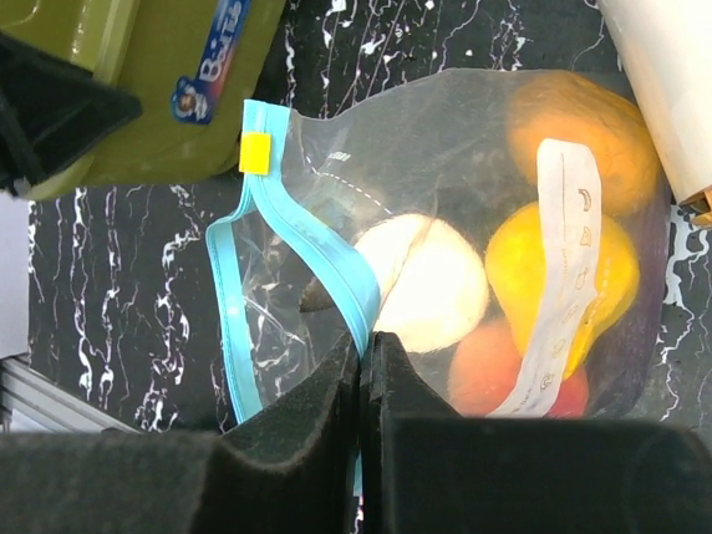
- What's the distance from my viewpoint to the spot at pixel (578,136)? I need it in mm.
- 234 mm
- the camera and the spot at pixel (630,11) less than 300 mm apart? Yes or no?
- yes
- what depth is the spot at pixel (168,29) at
I need it in mm.
- 346 mm
- Could you estimate how far the spot at pixel (188,326) is from the camera? I need it in mm.
- 558 mm
- How far is the spot at pixel (692,198) from where the picture was taken? I need it in mm.
- 180 mm
- Between the spot at pixel (107,482) and the spot at pixel (639,161), which is further from where the shot was taken?
- the spot at pixel (639,161)
